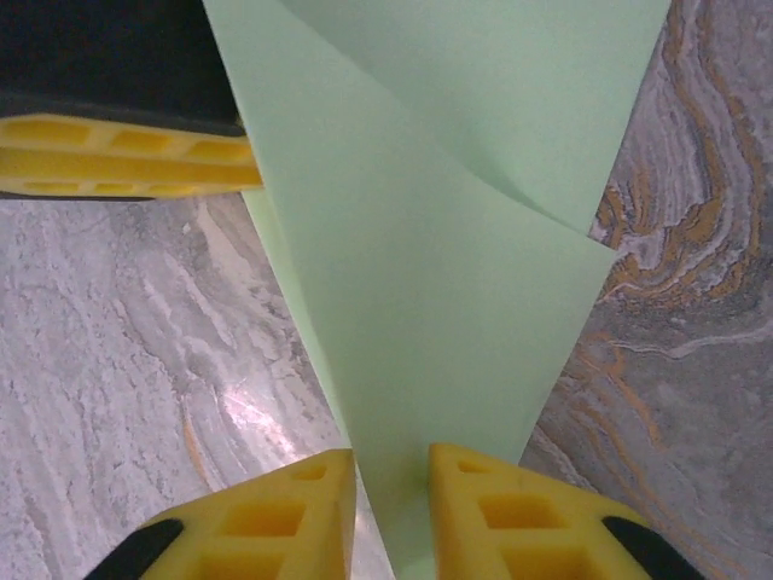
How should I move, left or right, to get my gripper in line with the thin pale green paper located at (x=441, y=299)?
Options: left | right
right
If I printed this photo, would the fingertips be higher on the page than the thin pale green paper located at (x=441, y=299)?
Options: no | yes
no
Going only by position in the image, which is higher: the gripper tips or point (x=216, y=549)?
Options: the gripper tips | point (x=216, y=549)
the gripper tips
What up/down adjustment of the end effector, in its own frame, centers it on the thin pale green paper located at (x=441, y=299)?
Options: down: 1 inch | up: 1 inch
up: 1 inch
